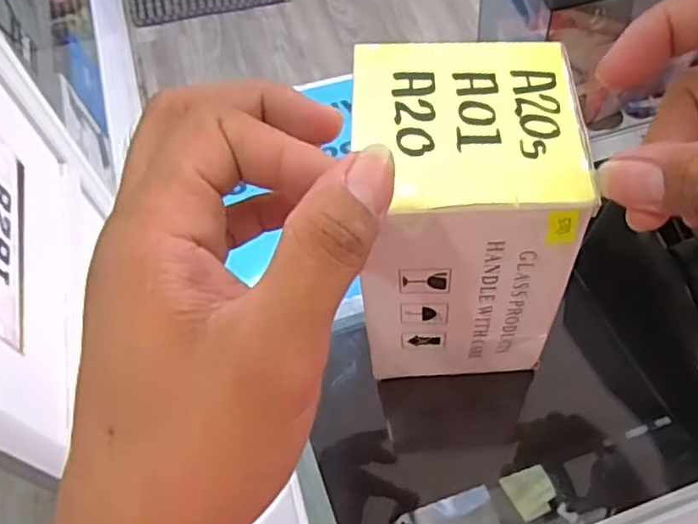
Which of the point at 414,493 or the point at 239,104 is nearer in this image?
the point at 239,104

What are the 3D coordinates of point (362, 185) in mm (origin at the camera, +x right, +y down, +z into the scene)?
(4, -21, 186)

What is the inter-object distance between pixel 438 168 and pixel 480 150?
20 mm

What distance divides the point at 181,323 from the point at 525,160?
150 millimetres

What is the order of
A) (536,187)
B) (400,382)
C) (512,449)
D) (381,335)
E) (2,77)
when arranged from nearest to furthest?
(536,187), (381,335), (400,382), (512,449), (2,77)

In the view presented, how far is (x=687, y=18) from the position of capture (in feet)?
0.643

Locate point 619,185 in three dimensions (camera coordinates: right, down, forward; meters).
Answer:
(0.089, -0.025, 0.205)

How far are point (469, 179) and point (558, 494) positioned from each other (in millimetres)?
678

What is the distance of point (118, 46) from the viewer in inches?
80.92

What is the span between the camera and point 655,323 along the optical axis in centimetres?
35.6

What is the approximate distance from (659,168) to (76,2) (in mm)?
1731

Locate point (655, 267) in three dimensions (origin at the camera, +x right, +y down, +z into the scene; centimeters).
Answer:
(16.9, 0.3, 34.2)

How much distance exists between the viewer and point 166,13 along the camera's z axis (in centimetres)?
212.8

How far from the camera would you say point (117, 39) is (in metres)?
2.067

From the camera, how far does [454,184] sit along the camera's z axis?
9.93 inches

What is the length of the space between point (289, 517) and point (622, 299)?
0.226 metres

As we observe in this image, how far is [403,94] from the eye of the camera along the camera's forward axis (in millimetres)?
279

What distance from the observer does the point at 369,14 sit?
2.035 metres

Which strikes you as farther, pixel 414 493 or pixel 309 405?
pixel 414 493

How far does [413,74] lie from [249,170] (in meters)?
0.115

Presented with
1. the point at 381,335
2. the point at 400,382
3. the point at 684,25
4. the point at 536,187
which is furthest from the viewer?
the point at 400,382

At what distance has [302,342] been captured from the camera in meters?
0.170

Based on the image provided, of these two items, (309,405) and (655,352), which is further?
(655,352)
